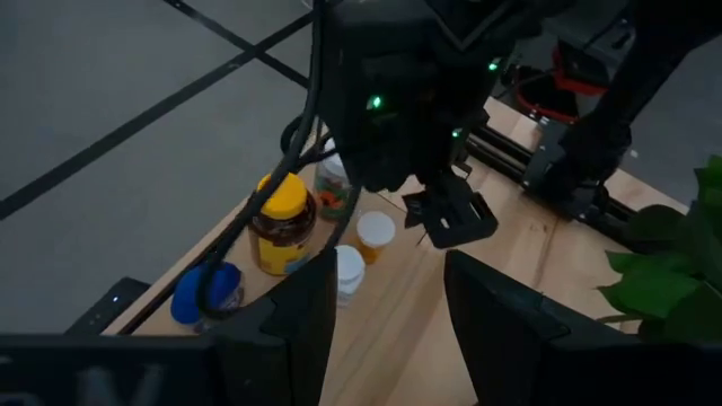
What's the sideways correction so the jaws line up with the blue cap at (227,276)?
Options: right: 14.0 cm | left: 14.0 cm
left: 14.0 cm
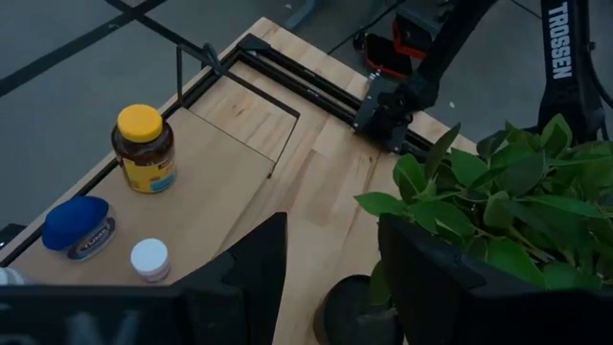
What's the sideways correction so the jaws line up with the plant?
Options: left: 11.0 cm | right: 11.0 cm
right: 11.0 cm
